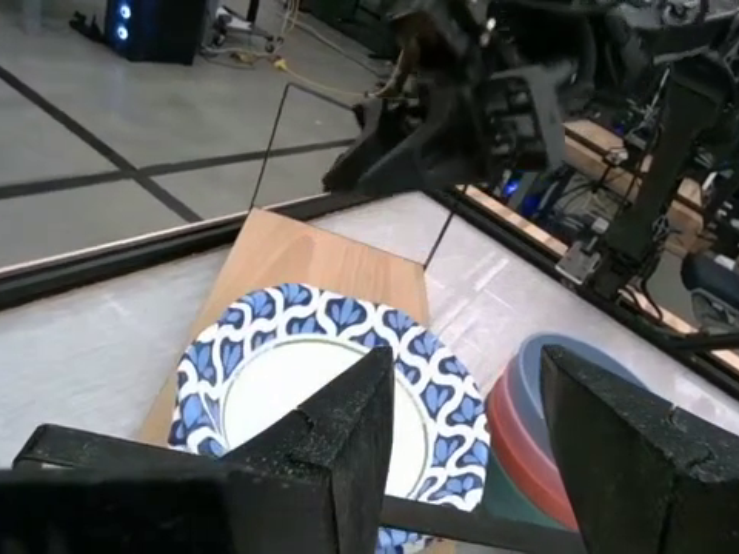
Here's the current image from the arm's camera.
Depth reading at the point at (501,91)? 26.2 cm.
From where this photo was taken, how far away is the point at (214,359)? 29.5 cm.
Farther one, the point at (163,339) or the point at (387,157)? The point at (163,339).
